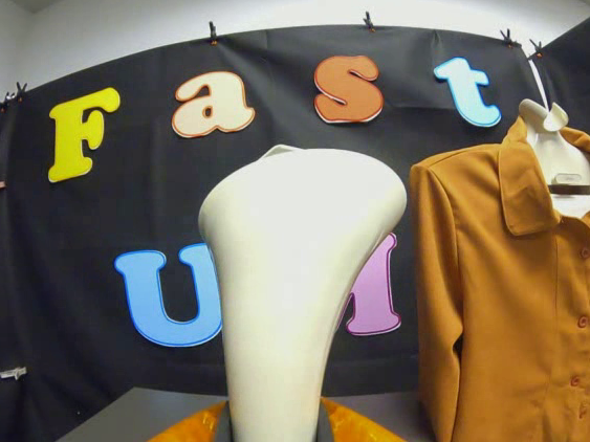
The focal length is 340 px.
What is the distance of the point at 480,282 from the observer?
0.337 meters

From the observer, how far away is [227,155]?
900 millimetres

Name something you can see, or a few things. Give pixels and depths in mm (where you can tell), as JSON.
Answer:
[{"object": "white garment steamer", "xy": [282, 305], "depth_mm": 121}, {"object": "rust-orange buttoned shirt", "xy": [540, 314], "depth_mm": 318}, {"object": "grey table", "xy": [121, 429], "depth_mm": 381}, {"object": "white hanger", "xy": [552, 145]}]

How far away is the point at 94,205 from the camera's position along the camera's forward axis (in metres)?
0.889

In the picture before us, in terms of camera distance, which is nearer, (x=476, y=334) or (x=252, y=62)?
(x=476, y=334)

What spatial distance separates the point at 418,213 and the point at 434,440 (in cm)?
33.1

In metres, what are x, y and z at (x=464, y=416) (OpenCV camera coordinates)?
(0.206, 0.253, 0.302)

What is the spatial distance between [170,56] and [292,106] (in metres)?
0.455

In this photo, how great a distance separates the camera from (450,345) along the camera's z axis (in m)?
0.322

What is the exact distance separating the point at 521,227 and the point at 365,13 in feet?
3.443

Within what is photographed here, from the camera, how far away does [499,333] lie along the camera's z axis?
0.321m

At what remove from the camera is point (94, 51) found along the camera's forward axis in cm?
95.5

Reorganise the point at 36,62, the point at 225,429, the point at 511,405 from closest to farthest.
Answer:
the point at 225,429 < the point at 511,405 < the point at 36,62

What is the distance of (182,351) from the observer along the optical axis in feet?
2.781

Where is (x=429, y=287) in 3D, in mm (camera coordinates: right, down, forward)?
(153, 83, 360)

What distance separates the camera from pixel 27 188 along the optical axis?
89.2 cm

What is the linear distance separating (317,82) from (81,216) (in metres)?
0.823

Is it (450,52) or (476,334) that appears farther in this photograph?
(450,52)
